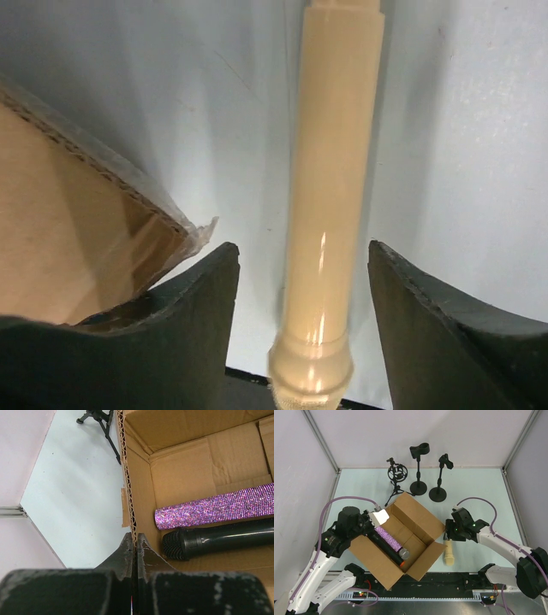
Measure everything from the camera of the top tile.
Operator: Is the gripper's aim off the microphone at 332,188 by no more than 4cm?
Robot: Yep
Operator: In this picture, how far from the camera is the microphone at 332,188?
Robot: 15.0cm
